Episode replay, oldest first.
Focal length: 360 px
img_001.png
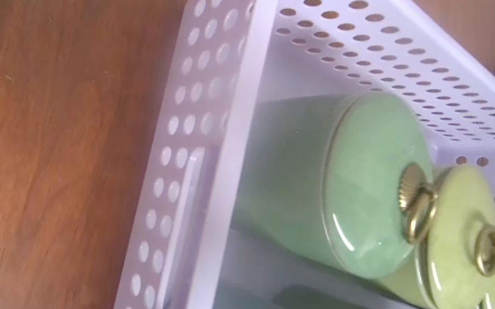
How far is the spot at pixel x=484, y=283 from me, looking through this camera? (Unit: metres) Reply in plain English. Looks like 0.245 m.
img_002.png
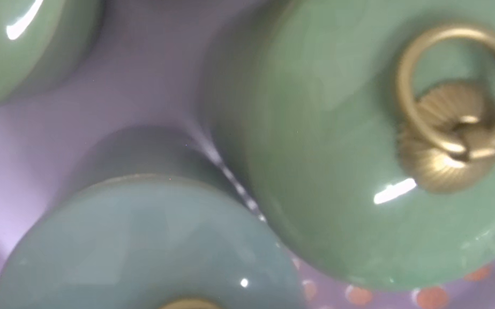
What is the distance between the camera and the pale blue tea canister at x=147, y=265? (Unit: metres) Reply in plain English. 0.081 m from the camera.
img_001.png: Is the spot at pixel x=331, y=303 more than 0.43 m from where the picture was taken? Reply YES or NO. NO
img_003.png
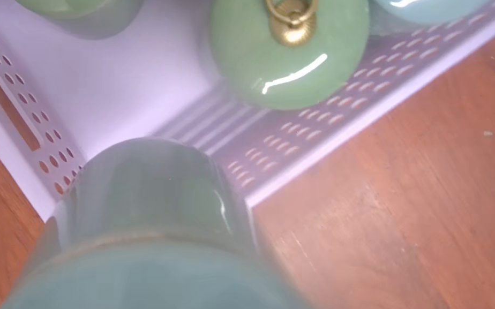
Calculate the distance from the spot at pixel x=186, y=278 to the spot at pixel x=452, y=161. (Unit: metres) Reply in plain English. The distance is about 0.296 m.
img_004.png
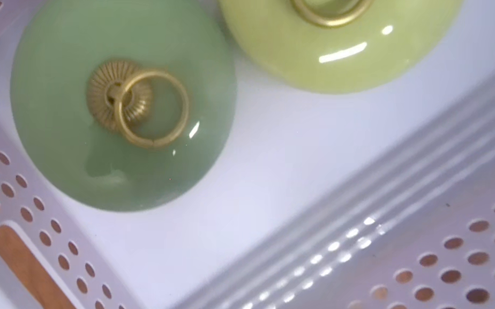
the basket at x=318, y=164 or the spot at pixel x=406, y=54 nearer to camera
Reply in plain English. The spot at pixel x=406, y=54 is nearer.
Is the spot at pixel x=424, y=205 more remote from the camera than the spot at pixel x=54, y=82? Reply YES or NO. YES
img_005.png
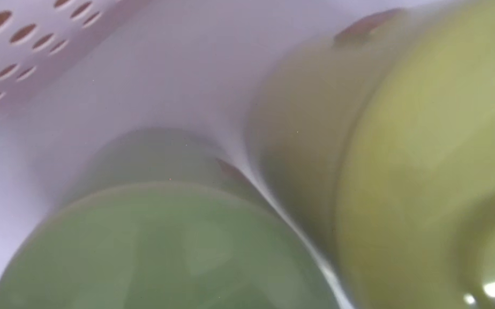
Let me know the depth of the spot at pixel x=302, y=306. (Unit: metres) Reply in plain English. Around 0.076 m.
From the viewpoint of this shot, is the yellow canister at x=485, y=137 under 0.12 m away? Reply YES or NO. YES
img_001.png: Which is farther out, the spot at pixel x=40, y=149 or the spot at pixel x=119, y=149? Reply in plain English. It would be the spot at pixel x=119, y=149.
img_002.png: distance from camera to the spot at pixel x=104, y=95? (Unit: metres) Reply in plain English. The spot at pixel x=104, y=95 sits about 0.152 m away.
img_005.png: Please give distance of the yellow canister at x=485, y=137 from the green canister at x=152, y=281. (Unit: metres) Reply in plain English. About 0.063 m apart.
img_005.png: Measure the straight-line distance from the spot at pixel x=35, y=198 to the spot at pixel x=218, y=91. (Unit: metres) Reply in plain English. Close to 0.090 m.
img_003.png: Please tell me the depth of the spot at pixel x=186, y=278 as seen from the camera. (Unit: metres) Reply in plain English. Around 0.063 m.
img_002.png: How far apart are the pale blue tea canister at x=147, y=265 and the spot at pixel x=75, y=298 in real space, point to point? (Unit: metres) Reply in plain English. Around 0.018 m.
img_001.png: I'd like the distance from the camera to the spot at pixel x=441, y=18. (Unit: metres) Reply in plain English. Somewhere near 0.424 m.
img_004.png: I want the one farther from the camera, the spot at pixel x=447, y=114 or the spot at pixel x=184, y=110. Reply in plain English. The spot at pixel x=447, y=114 is further.
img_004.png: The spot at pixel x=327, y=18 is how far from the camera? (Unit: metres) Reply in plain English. It's about 0.113 m away.
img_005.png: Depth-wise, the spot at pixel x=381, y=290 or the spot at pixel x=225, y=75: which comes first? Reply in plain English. The spot at pixel x=381, y=290 is nearer.
